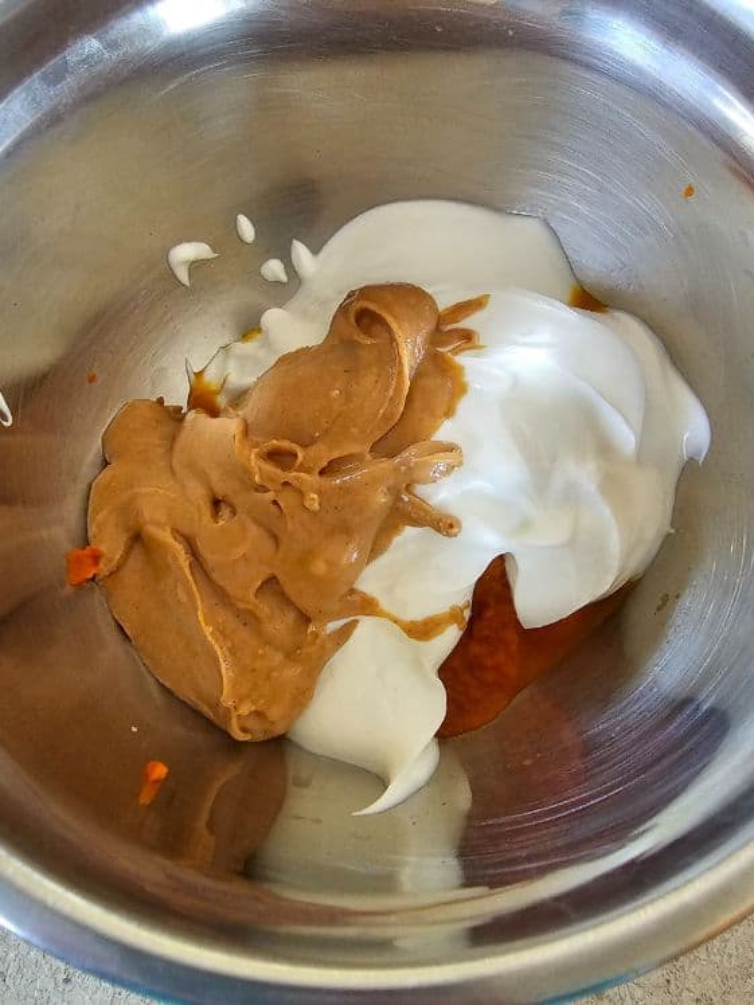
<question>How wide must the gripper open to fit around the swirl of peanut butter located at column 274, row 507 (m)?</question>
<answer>0.068 metres</answer>
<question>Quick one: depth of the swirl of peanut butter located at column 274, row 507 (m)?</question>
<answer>0.343 metres</answer>
